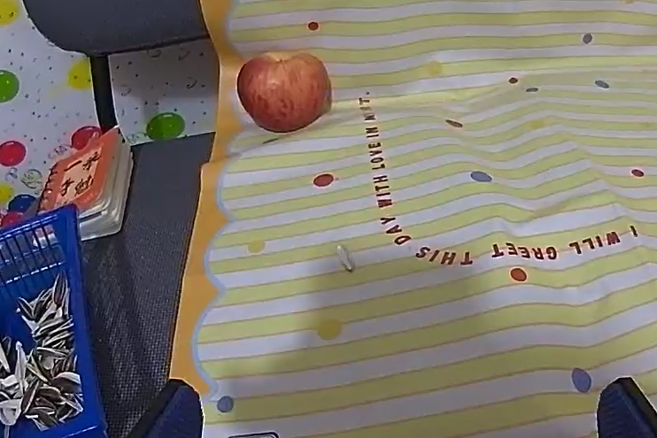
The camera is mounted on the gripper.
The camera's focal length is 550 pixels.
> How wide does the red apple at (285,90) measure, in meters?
0.080
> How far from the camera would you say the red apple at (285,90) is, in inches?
17.0
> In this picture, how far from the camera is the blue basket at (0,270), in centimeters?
30.3
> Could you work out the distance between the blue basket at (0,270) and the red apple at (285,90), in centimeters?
26.4
